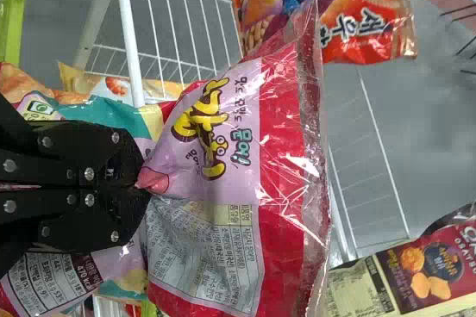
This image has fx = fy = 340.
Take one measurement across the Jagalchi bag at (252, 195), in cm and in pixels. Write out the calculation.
Physical size ≈ 8.4 cm
Endpoints: (150, 201), (327, 192)
Apparent size = √((327 - 150)² + (201 - 192)²) = 177 px
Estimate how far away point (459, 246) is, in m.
0.33
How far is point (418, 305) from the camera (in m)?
0.31
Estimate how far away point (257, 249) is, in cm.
14.1
